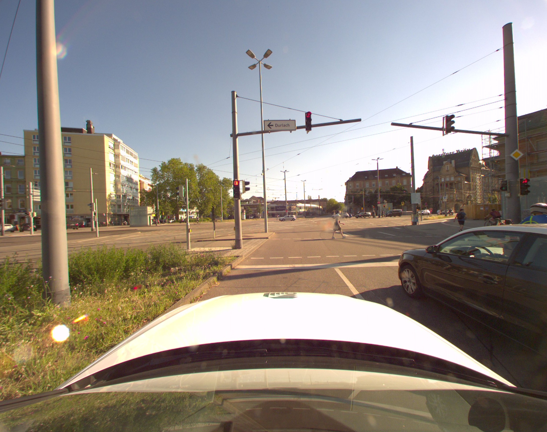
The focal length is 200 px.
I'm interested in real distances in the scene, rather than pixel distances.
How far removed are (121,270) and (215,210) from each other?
77.3m

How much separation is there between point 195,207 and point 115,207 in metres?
20.6

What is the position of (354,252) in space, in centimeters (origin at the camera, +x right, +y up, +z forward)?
(313, -150, 825)

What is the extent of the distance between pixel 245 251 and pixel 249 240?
3.92 metres

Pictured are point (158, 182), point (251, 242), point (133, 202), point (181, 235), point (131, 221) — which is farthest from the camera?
point (158, 182)

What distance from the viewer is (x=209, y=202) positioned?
7133 centimetres

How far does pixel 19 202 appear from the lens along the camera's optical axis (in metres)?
47.3

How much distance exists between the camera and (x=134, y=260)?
548cm

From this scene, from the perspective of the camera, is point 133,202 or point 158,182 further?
point 158,182

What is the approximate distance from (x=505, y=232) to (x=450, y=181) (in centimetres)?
9895

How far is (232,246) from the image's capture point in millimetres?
9594

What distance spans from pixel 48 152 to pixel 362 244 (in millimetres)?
10924

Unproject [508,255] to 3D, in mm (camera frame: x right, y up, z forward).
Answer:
(2496, -440, 2213)

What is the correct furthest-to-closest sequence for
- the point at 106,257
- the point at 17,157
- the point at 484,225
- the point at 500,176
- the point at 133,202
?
the point at 133,202, the point at 17,157, the point at 500,176, the point at 106,257, the point at 484,225

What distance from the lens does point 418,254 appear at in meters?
3.58

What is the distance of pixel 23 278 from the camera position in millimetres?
3742

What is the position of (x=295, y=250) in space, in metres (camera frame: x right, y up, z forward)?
(0.78, -1.53, 8.87)

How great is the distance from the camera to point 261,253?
835cm

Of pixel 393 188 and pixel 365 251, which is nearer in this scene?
pixel 365 251

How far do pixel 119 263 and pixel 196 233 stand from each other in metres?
15.1

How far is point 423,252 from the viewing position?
3.32m

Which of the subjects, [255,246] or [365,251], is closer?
[365,251]

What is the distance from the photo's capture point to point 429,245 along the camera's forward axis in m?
3.19
